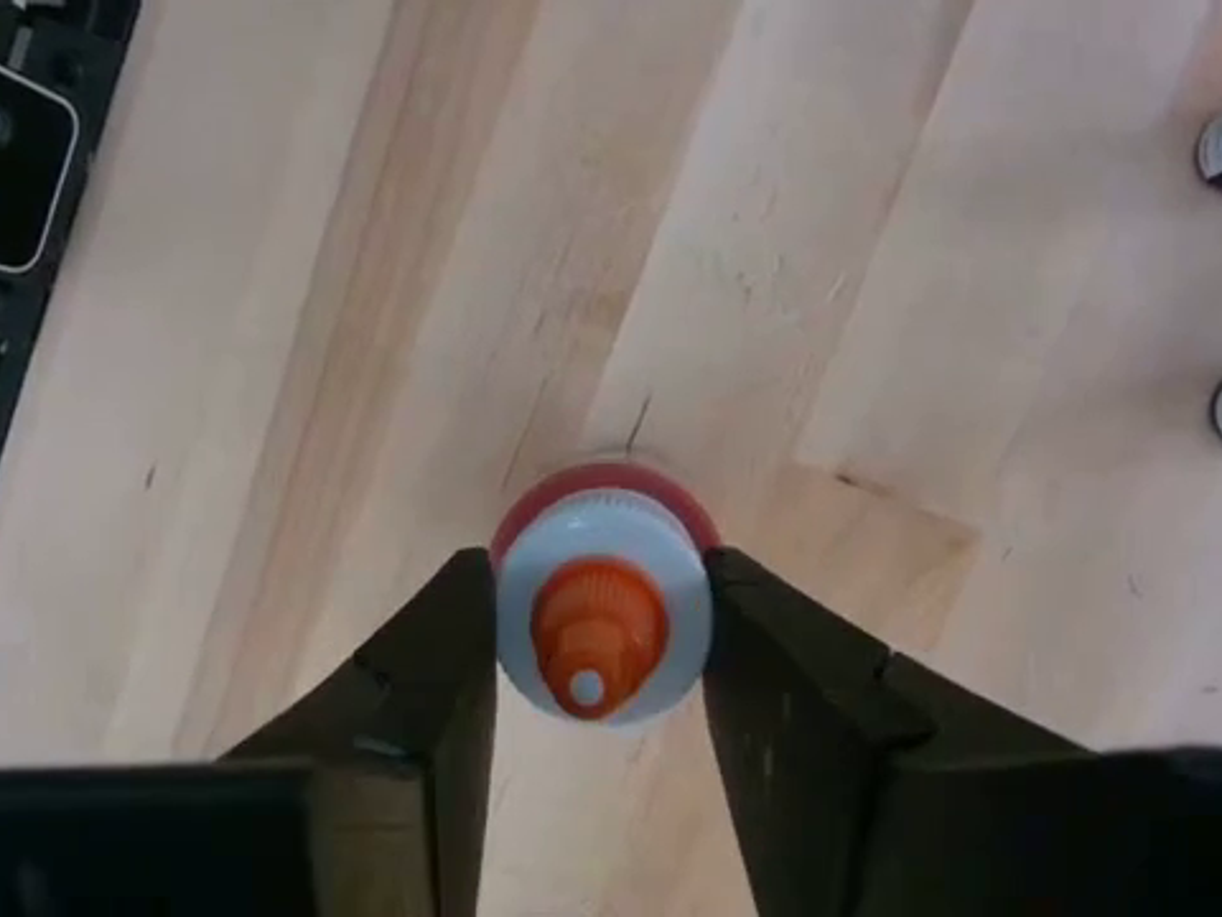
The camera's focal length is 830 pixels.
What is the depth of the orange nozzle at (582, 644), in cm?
9.7
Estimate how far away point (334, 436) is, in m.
0.20
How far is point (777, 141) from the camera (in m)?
0.18
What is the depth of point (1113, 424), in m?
0.17
